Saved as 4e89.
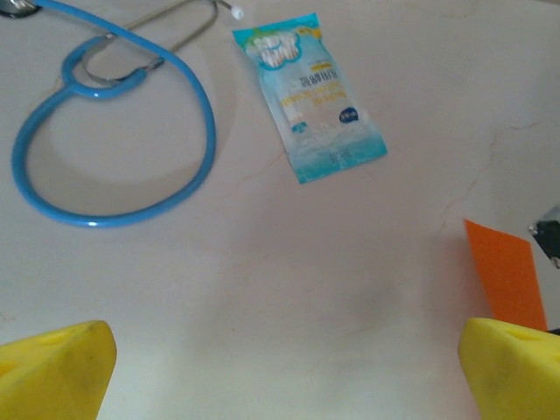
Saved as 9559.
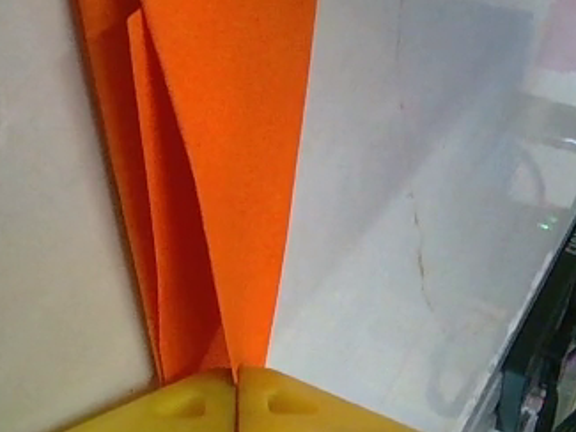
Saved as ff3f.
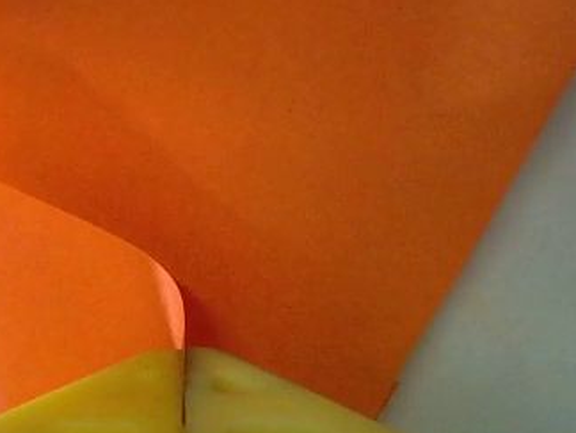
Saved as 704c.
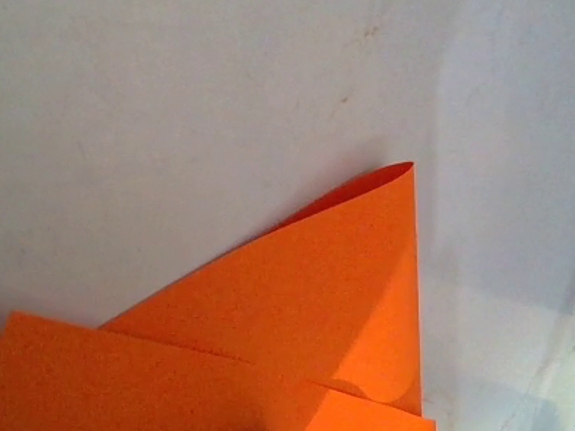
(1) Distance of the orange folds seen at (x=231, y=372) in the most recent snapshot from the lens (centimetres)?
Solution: 7.9 centimeters
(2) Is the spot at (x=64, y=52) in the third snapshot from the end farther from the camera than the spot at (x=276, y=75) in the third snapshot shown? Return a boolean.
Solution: false
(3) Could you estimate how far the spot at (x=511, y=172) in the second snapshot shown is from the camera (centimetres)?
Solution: 22.0 centimeters
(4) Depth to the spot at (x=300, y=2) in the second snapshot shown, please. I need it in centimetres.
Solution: 8.2 centimeters
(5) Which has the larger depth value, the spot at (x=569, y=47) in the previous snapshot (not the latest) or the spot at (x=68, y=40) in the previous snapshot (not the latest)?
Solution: the spot at (x=68, y=40) in the previous snapshot (not the latest)
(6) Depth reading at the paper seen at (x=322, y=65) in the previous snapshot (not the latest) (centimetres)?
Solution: 9.8 centimeters
